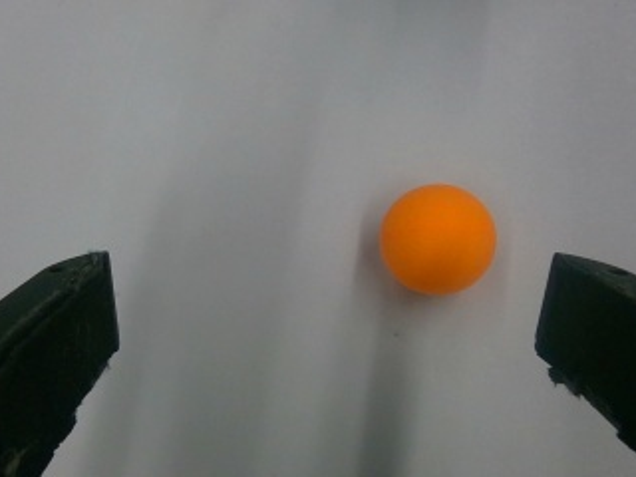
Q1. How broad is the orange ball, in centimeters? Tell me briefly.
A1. Somewhere near 3.9 centimeters.

